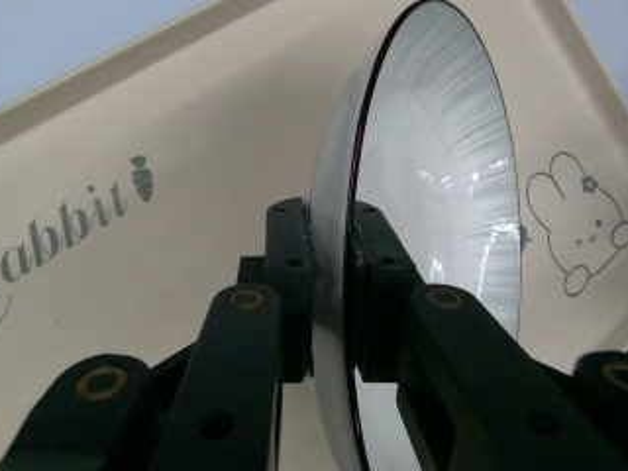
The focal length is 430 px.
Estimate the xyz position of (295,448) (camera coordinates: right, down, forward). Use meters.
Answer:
(-0.009, 0.096, 0.191)

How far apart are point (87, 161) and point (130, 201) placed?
2.3cm

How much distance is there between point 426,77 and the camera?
0.564 ft

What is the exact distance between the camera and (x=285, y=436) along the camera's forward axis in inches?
7.48

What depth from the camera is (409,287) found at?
0.082 m

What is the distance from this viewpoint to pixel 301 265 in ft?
0.282

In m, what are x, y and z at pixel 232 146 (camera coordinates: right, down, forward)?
(-0.037, -0.040, 0.192)

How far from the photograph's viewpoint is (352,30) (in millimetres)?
217

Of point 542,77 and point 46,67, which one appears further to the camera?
point 542,77

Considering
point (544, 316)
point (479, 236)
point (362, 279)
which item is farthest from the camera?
point (544, 316)

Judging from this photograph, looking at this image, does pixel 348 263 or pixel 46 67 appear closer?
pixel 348 263

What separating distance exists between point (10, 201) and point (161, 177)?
0.192 ft

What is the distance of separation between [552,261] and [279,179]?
0.165 m

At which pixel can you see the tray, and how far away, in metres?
(120, 128), 0.176 metres

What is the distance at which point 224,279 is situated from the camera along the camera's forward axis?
18.6cm

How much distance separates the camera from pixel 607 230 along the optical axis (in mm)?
264

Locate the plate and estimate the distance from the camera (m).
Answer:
[454,165], 0.200 m

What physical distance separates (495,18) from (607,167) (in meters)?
0.114

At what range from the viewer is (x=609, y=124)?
270mm
